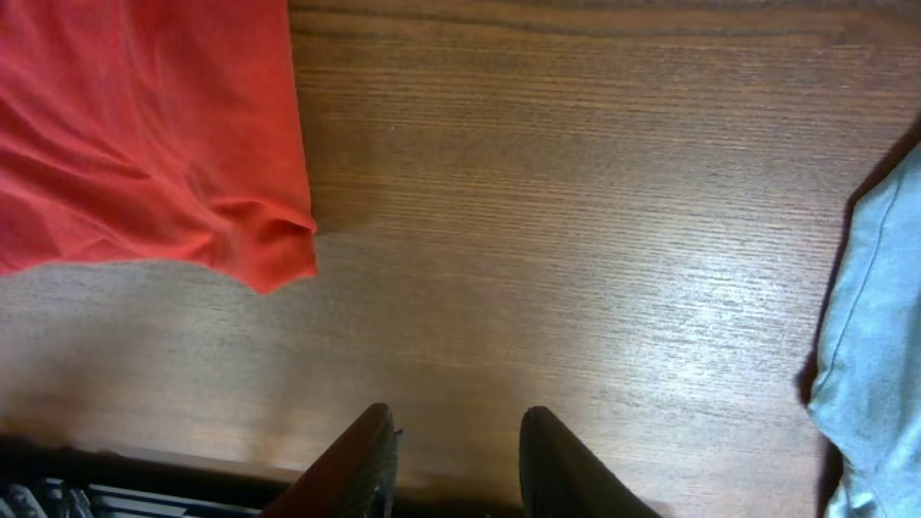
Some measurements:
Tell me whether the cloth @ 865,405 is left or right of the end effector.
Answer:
right
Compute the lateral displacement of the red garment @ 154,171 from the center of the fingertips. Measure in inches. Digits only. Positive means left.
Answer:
+6.1
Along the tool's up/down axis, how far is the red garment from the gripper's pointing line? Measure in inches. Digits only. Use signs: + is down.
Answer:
-0.5
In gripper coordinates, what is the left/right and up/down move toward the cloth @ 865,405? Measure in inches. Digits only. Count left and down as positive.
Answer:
-8.0, +3.6
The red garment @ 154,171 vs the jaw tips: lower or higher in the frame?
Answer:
higher
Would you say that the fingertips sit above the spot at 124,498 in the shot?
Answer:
yes
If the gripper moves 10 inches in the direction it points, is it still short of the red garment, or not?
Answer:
no
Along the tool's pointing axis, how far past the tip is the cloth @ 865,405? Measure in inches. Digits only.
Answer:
4.3
